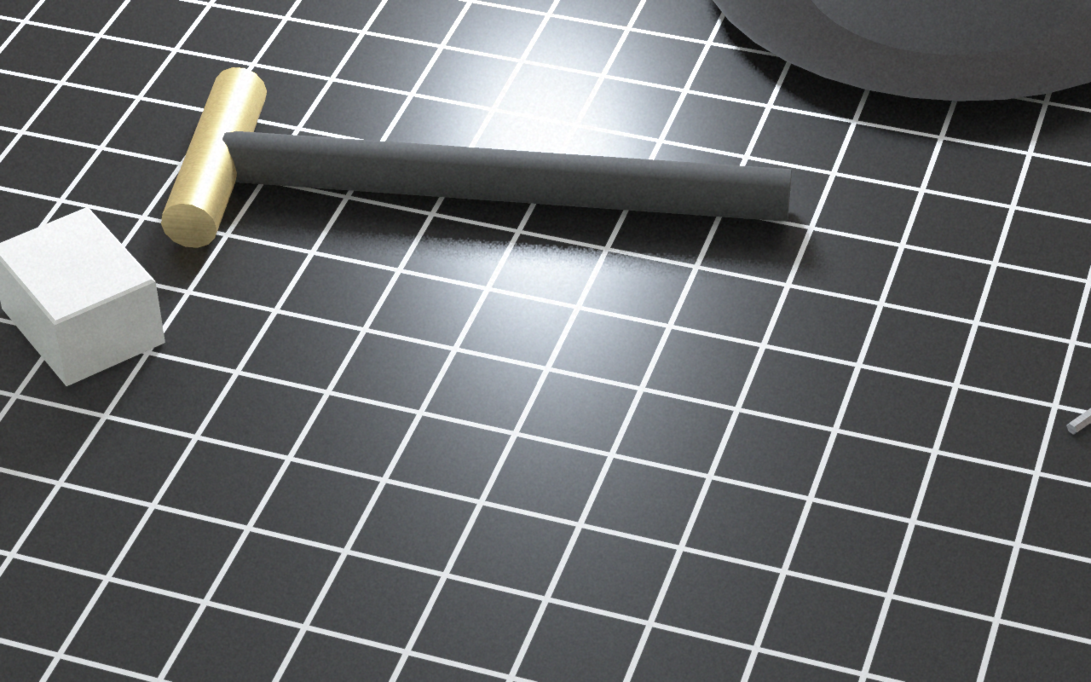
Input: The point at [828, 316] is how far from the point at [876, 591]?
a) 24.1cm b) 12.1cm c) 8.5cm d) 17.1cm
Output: d
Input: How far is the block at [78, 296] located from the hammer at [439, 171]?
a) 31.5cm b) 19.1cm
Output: b
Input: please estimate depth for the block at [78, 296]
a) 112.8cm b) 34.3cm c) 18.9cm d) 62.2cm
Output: a
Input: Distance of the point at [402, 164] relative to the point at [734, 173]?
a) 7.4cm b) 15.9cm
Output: b
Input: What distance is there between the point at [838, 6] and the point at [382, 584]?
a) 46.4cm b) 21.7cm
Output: a
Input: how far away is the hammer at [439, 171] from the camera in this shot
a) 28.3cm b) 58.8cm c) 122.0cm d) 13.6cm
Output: c
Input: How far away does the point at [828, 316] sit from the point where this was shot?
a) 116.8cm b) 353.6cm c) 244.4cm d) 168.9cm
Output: a
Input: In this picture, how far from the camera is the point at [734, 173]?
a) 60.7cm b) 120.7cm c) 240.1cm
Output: b
